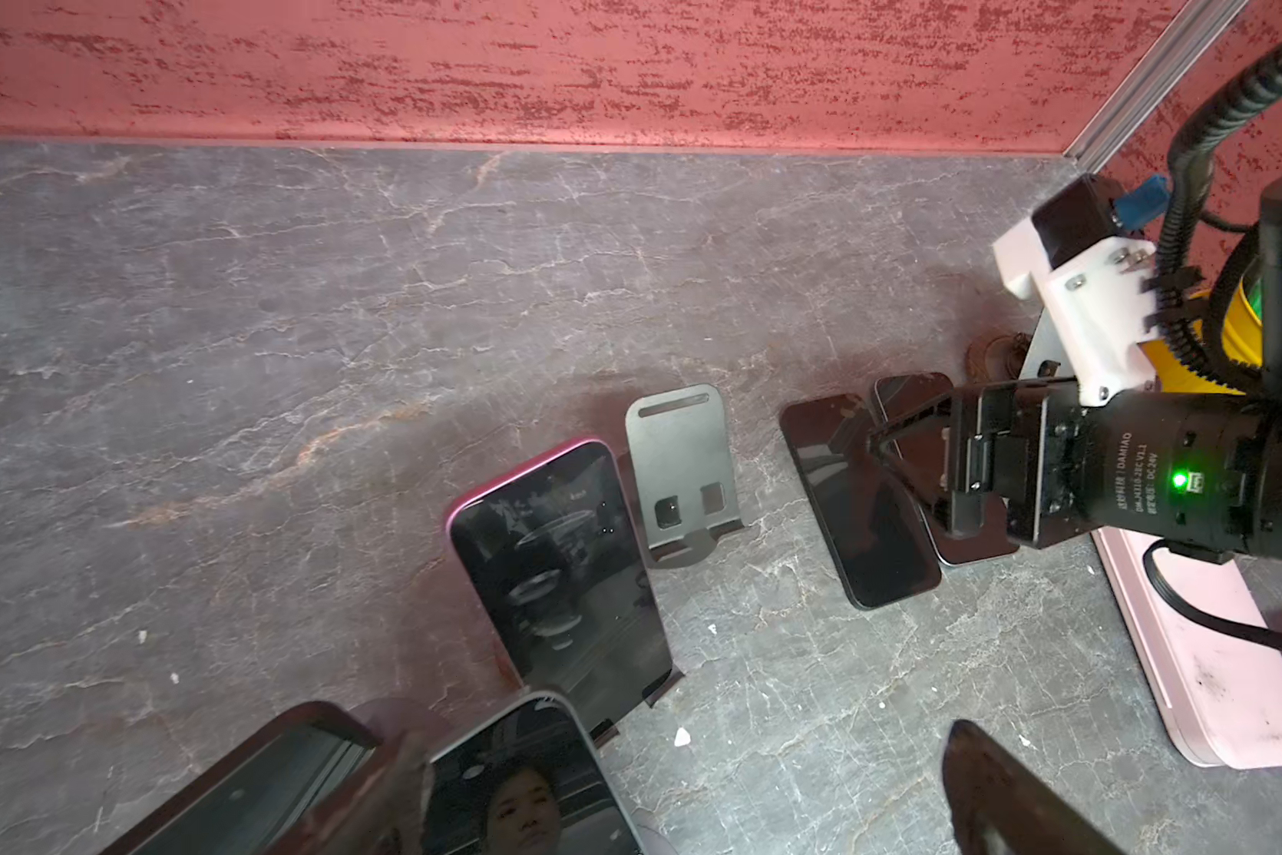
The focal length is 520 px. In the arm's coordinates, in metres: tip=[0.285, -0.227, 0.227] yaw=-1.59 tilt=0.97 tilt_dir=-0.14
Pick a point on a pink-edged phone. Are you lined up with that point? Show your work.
Pink-edged phone: at (563, 574)
Spot straight below the gripper: (616, 757)
Offset right in the image ≈ -0.031 m
Offset up in the image ≈ 0.064 m
Image right, in the arm's axes = (cos(yaw), sin(yaw)) = (cos(-1.59), sin(-1.59)) = (-0.019, -1.000)
Image up, in the arm's axes = (-sin(yaw), cos(yaw)) = (1.000, -0.019)
Move = offset right × image right + offset up × image up = -0.031 × (-0.019, -1.000) + 0.064 × (1.000, -0.019) = (0.065, 0.030) m
Goal = tip + move = (0.285, -0.227) + (0.065, 0.030) = (0.350, -0.197) m
Length of the move = √(0.065² + 0.030²) = 0.072 m
Lined up (within 0.02 m)? 0.072 ≥ 0.02, so no
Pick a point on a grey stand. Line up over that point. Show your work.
Grey stand: at (678, 463)
Spot straight below the gripper: (616, 757)
Offset right in the image ≈ 0.022 m
Offset up in the image ≈ 0.132 m
Image right, in the arm's axes = (cos(yaw), sin(yaw)) = (cos(-1.59), sin(-1.59)) = (-0.019, -1.000)
Image up, in the arm's axes = (-sin(yaw), cos(yaw)) = (1.000, -0.019)
Move = offset right × image right + offset up × image up = 0.022 × (-0.019, -1.000) + 0.132 × (1.000, -0.019) = (0.132, -0.025) m
Goal = tip + move = (0.285, -0.227) + (0.132, -0.025) = (0.417, -0.252) m
Length of the move = √(0.132² + (-0.025)²) = 0.134 m
Lined up before the move (within 0.02 m)? 0.134 ≥ 0.02, so no
